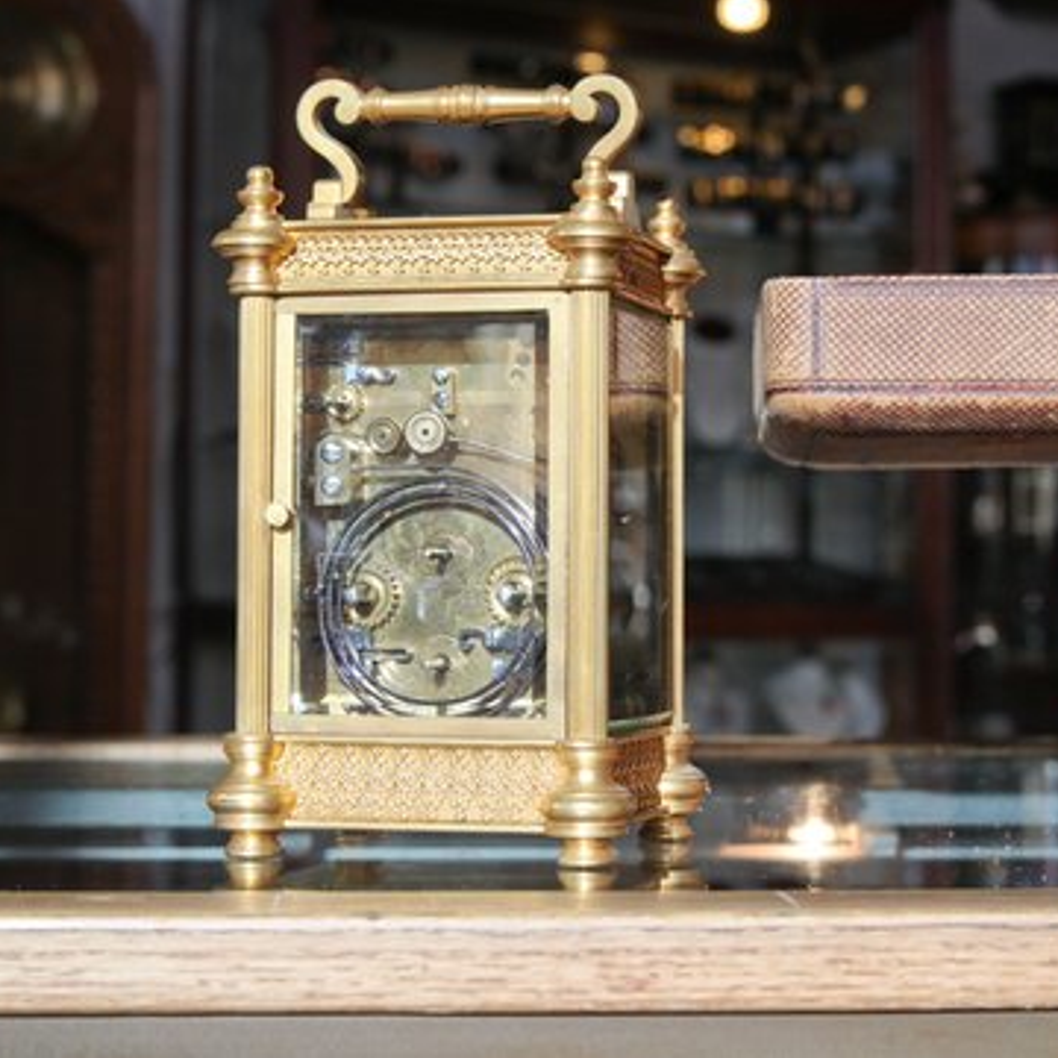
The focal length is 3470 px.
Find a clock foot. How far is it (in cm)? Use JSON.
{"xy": [251, 812], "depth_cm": 75.6}
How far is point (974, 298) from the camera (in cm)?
77.8
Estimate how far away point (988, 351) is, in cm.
78.0
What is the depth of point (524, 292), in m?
0.76
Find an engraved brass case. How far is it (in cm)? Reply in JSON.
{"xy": [462, 506], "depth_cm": 76.9}
